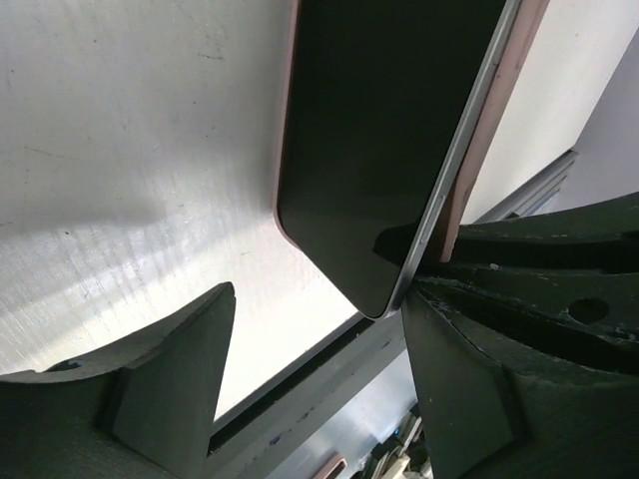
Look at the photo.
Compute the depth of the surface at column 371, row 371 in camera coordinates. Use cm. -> approximately 44.8 cm
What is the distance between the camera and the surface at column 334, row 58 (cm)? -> approximately 12.1 cm
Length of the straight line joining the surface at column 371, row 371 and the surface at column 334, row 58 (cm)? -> approximately 38.8 cm
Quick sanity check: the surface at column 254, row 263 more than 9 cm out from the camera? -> yes
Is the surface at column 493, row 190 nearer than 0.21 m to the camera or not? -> no
